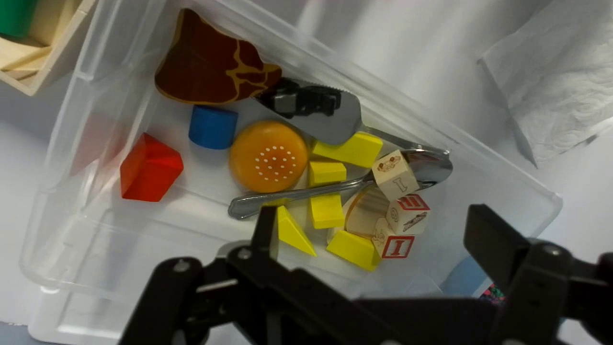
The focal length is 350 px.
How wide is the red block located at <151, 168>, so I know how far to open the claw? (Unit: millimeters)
43 millimeters
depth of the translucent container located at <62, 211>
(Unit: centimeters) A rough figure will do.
31 centimeters
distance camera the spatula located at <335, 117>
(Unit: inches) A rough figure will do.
12 inches
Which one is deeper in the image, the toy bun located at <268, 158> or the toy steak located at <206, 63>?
The toy bun
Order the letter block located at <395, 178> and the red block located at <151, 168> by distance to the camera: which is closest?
The red block
